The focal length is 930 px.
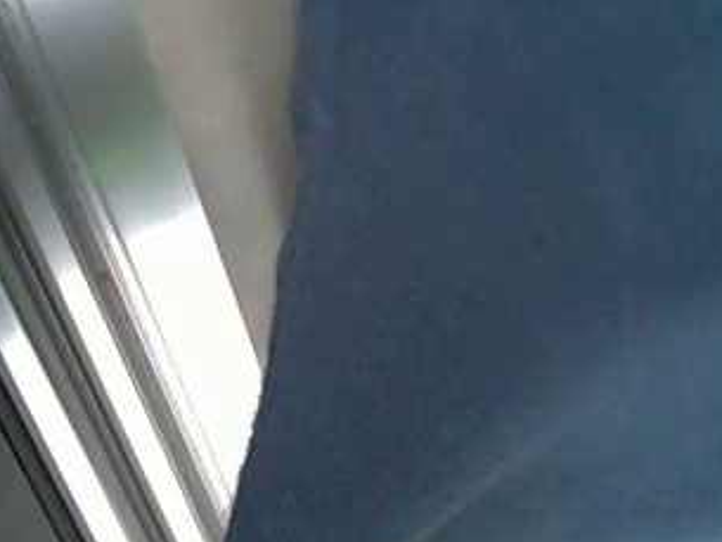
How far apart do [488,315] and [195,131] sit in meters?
0.060

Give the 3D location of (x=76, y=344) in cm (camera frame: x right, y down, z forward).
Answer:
(-5.9, 1.5, 18.9)

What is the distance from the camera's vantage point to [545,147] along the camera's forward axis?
0.159 metres

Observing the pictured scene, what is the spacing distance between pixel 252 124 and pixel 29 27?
1.73 inches

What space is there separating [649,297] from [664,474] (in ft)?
0.129

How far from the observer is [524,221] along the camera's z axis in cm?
15.7

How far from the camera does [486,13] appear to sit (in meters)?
0.157

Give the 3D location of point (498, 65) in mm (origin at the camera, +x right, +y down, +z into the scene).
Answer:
(22, -34, 158)

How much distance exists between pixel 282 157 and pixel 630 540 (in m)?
0.101

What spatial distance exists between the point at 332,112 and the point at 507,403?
0.181 ft

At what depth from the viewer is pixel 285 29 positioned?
160 mm

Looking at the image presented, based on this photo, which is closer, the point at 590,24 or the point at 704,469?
the point at 590,24

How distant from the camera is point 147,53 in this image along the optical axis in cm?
15.8

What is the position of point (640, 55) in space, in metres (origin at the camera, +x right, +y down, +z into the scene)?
(0.046, -0.036, 0.163)

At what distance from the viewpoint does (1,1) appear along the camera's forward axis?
6.25 inches

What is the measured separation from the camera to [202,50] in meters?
0.159

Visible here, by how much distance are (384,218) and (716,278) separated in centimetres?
6.1

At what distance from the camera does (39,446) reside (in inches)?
7.22

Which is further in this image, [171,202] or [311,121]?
[171,202]

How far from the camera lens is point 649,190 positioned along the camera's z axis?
0.539ft
